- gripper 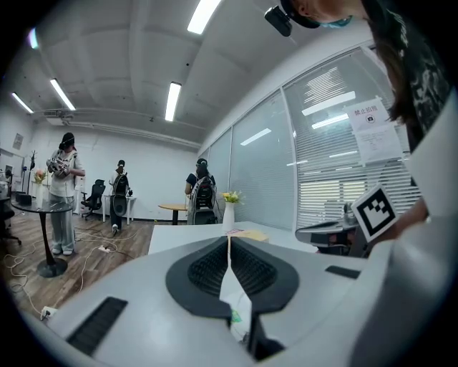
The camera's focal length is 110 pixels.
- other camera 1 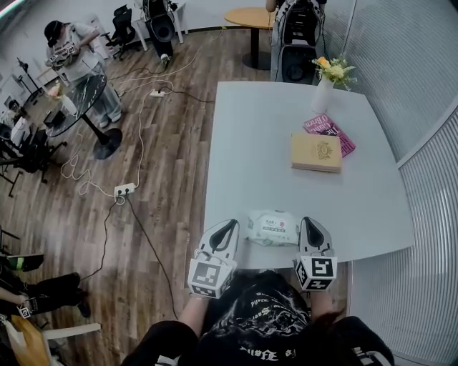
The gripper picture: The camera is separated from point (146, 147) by 11 ft.
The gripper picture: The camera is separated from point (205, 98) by 9 ft.
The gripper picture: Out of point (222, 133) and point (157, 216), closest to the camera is point (222, 133).
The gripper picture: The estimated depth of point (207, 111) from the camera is 11 ft.
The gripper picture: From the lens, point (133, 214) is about 9 ft away.
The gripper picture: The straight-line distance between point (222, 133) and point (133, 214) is 12 ft.
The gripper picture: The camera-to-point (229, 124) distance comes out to 7 ft.
